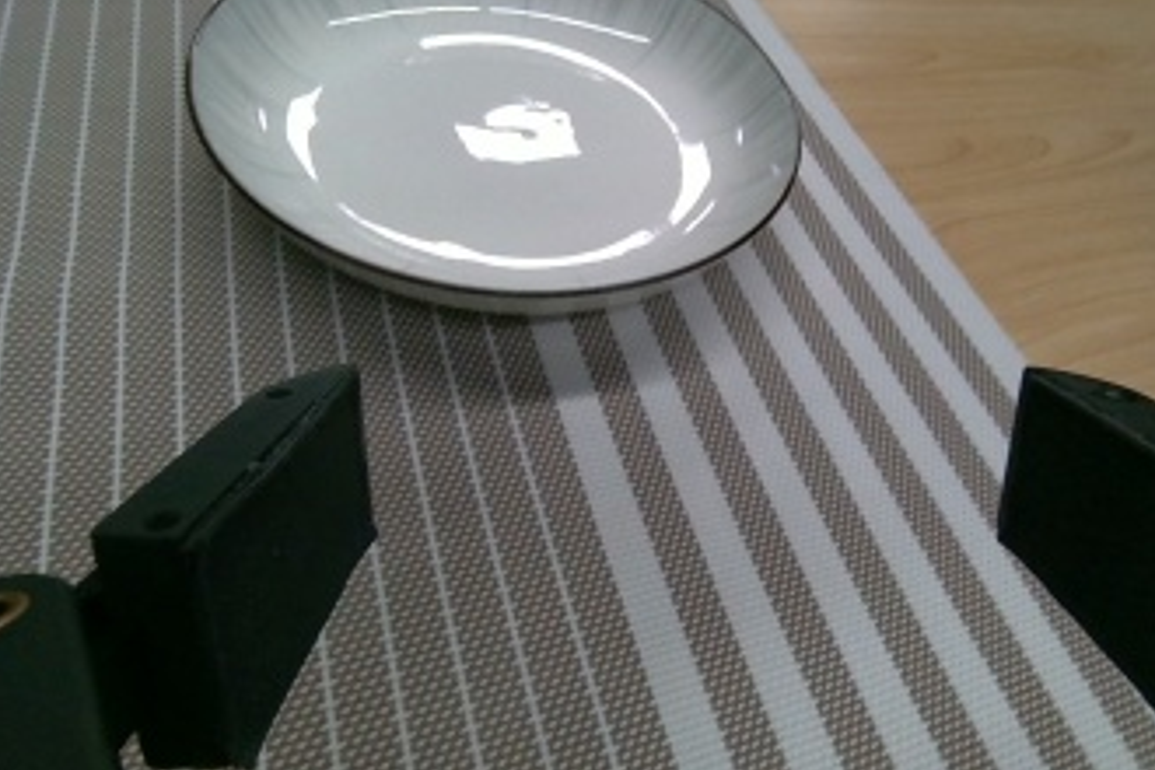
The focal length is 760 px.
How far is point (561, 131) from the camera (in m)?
0.265
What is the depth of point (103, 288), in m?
0.194
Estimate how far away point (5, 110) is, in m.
0.225
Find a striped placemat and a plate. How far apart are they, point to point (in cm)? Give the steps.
Striped placemat: at (687, 582), depth ≈ 17.6 cm
Plate: at (502, 124), depth ≈ 26.1 cm
Difference across the image ≈ 14.4 cm
Depth difference = 26.1 − 17.6 = 8.5 cm
Total distance = √(difference across the image² + depth difference²) = √(14.4² + 8.5²) = 16.7 cm
